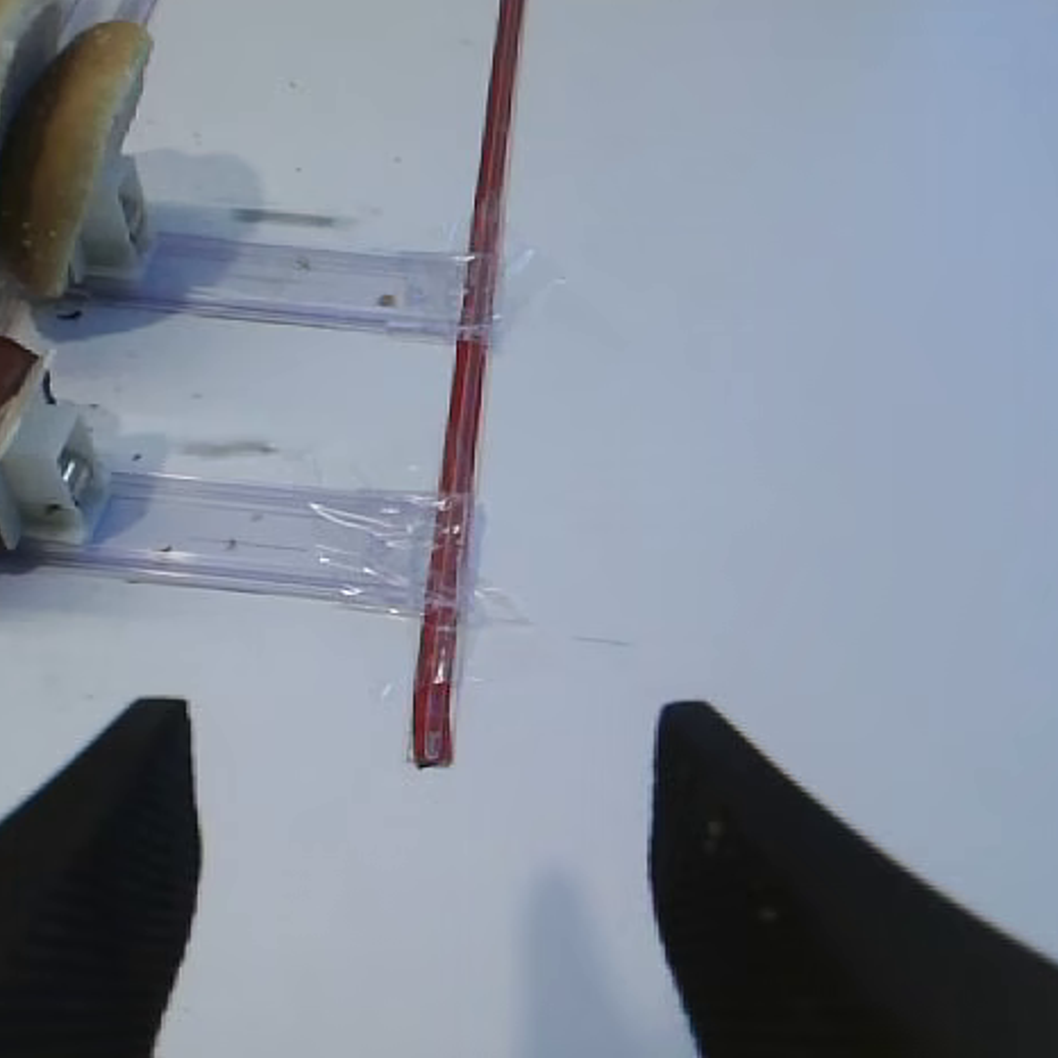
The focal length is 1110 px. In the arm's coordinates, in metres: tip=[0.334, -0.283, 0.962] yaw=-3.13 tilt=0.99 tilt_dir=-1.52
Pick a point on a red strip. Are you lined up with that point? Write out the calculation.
Red strip: at (437, 661)
Going straight down, the gripper lands at: (453, 1040)
Offset right in the picture ≈ -0.004 m
Offset up in the picture ≈ 0.097 m
Picture right, in the arm's axes = (cos(yaw), sin(yaw)) = (cos(-3.13), sin(-3.13)) = (-1.000, -0.012)
Picture up, in the arm's axes = (-sin(yaw), cos(yaw)) = (0.012, -1.000)
Move = offset right * picture right + offset up * picture up = -0.004 * (-1.000, -0.012) + 0.097 * (0.012, -1.000) = (0.005, -0.097) m
Goal = tip + move = (0.334, -0.283) + (0.005, -0.097) = (0.339, -0.380) m
Distance to move = sqrt(0.005^2 + (-0.097)^2) = 0.097 m
Lined up (within 0.02 m)? 0.097 >= 0.02, so no
